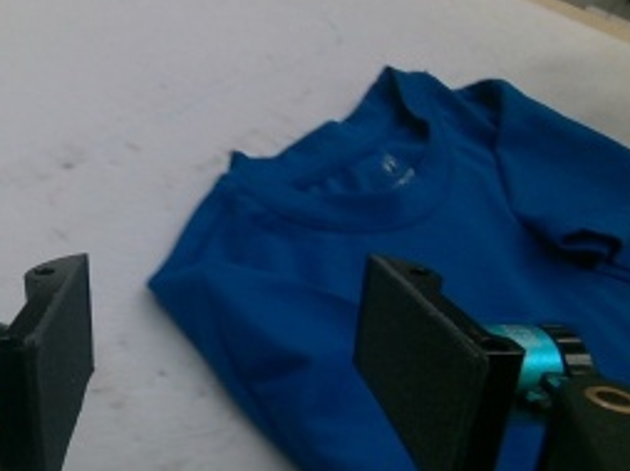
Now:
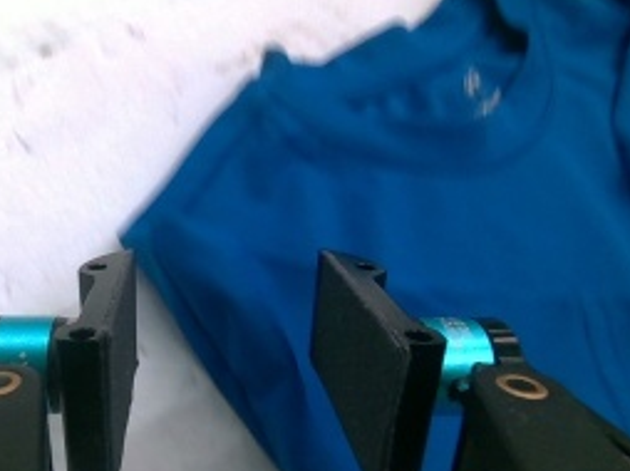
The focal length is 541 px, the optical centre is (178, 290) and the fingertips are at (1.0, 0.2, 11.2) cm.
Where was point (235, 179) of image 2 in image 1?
[219, 250]
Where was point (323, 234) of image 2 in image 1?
[288, 284]
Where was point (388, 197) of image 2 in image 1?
[333, 253]
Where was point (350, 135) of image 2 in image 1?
[301, 210]
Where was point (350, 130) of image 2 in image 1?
[301, 206]
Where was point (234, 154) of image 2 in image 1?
[216, 232]
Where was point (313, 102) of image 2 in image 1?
[270, 188]
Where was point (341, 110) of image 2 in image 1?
[291, 191]
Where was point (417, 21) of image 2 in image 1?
[345, 118]
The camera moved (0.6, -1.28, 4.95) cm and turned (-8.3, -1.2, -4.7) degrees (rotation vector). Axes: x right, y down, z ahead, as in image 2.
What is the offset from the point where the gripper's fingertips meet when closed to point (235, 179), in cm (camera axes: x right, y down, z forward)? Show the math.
Same point in image 1: (219, 250)
Lens distortion: small
Corrected for the turn = (219, 250) rotated by (8.3, 1.2, 4.7) degrees = (238, 174)
Disparity in y = 174 − 179 = -5 px, too small to triangulate
Depth by eye ≈ 15.1 cm
Right of the camera = (x − centre x) × depth / focal length = (235 − 178) × 15.1 / 541 = 1.6 cm
Down from the camera = (y − centre y) × depth / focal length = (179 − 290) × 15.1 / 541 = -3.1 cm
From the fingertips = (right, down, depth) − fingertips = (1.6, -3.1, 15.1) − (1.0, 0.2, 11.2) = (0.6, -3.3, 3.9) cm
Would closing now pinch that exact spot? no
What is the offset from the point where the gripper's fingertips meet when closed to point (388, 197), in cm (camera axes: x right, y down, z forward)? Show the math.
Same point in image 1: (333, 253)
Lens distortion: small
Corrected for the turn = (333, 253) rotated by (8.3, 1.2, 4.7) degrees = (354, 186)
Disparity in x = 354 − 388 = -34 px
Pixels from centre = 354 − 178 = 176 px
Depth = (focal length × move right − pixels from centre × move ahead) / disparity = (541 × 0.6 − 176 × 4.95) / (-34) = (324.6 − 871.2) / (-34) = -546.6 / (-34) = 16.1 cm
Right of the camera = (x − centre x) × depth / focal length = (388 − 178) × 16.1 / 541 = 6.2 cm
Down from the camera = (y − centre y) × depth / focal length = (197 − 290) × 16.1 / 541 = -2.8 cm
From the fingertips = (right, down, depth) − fingertips = (6.2, -2.8, 16.1) − (1.0, 0.2, 11.2) = (5.2, -3.0, 4.9) cm
Would closing now pinch that exact spot? no
